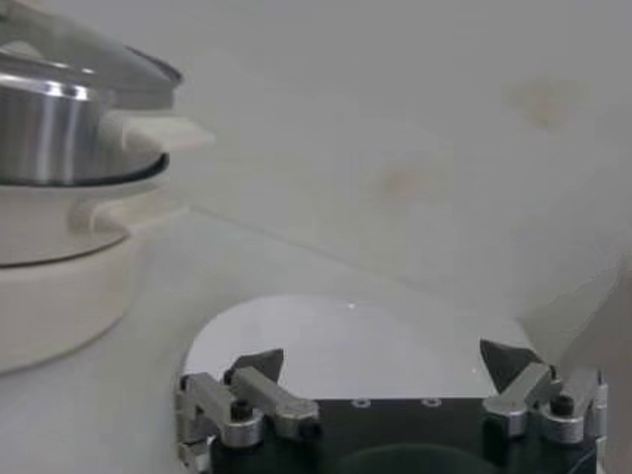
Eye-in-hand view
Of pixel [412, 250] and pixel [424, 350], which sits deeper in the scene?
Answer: Pixel [412, 250]
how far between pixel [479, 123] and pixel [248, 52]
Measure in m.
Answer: Approx. 0.331 m
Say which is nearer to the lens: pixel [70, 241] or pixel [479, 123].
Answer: Pixel [70, 241]
